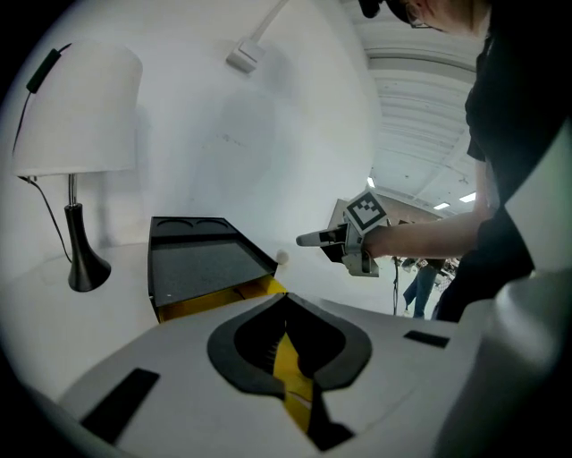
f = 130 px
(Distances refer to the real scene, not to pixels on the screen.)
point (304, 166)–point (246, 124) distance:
348 millimeters
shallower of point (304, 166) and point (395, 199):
point (304, 166)
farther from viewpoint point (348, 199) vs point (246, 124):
point (348, 199)
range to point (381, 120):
1432 millimeters
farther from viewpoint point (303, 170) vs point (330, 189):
point (330, 189)
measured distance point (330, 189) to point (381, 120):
1830 millimeters
